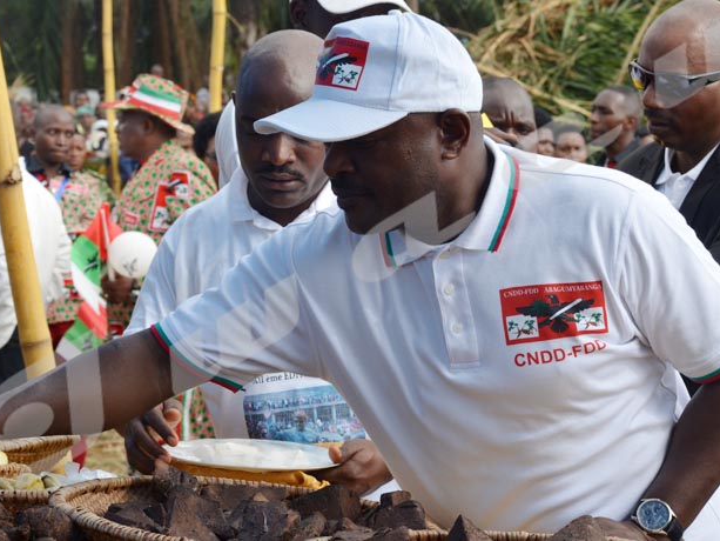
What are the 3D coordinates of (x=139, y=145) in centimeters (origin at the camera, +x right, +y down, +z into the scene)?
(-111, -63, 585)

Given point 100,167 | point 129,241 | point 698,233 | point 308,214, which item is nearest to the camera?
point 308,214

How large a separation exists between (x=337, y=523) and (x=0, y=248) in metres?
3.55

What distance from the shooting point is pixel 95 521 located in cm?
166

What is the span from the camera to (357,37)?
1.76 meters

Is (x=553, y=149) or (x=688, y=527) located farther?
(x=553, y=149)

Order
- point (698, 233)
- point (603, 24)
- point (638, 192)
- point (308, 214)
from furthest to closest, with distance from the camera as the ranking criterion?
1. point (603, 24)
2. point (698, 233)
3. point (308, 214)
4. point (638, 192)

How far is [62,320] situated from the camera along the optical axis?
221 inches

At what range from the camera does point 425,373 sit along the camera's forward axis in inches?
72.4

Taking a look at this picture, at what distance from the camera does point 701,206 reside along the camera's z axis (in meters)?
3.26

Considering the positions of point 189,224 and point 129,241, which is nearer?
point 189,224

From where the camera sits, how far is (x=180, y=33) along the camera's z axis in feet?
43.5

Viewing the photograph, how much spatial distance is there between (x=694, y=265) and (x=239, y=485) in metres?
0.82

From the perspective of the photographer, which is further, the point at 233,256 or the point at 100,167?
the point at 100,167

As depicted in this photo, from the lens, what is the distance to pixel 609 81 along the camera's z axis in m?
7.47

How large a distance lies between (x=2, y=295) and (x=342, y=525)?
3.59 meters

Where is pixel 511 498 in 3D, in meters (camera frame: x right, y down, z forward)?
(0.24, 0.36, 1.84)

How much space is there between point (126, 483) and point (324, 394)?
0.56 metres

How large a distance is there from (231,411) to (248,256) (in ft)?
2.08

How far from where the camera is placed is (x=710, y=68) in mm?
3286

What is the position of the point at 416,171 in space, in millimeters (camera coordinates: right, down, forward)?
(86, -151, 1781)

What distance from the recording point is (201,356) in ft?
6.37

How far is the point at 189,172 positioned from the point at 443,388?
3.57 metres
